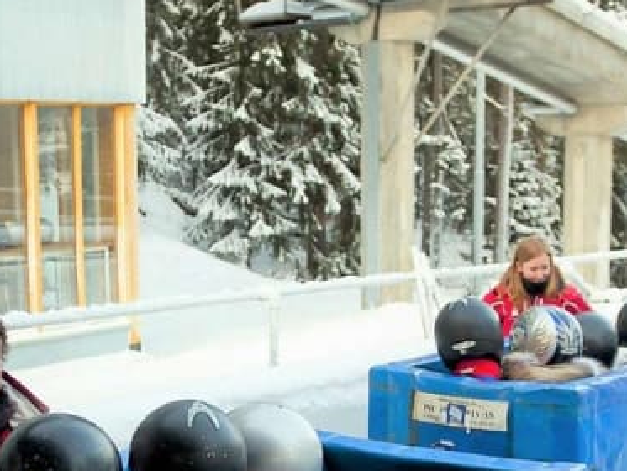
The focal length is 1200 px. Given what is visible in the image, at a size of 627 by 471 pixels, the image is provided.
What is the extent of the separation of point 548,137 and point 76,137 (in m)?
23.9

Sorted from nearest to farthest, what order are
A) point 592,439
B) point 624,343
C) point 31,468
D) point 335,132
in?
1. point 31,468
2. point 592,439
3. point 624,343
4. point 335,132

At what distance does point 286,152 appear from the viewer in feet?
80.6

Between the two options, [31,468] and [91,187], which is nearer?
[31,468]

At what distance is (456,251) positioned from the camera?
32.5 m

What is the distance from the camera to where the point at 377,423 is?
15.6 ft

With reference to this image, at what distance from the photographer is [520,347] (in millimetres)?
4646

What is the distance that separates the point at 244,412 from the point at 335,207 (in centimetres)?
2117

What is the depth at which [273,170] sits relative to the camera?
24294 mm

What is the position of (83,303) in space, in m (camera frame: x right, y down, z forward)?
(-1.92, 0.57, 9.94)

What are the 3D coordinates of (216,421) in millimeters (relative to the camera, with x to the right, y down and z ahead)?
(-218, 414, 2665)

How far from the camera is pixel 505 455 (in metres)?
4.32

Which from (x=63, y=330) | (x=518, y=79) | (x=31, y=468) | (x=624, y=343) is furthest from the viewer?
(x=518, y=79)

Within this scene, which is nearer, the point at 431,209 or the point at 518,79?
the point at 518,79

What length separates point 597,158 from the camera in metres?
17.2

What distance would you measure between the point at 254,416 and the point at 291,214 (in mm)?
21980

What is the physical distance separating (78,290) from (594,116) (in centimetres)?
912

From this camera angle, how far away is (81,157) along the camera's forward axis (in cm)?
998

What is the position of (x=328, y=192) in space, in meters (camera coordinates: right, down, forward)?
(0.30, -0.86, 24.44)

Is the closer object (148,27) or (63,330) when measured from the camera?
(63,330)

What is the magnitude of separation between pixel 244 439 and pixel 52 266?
23.5ft

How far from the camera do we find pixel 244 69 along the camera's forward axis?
24262 millimetres

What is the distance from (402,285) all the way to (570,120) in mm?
4445
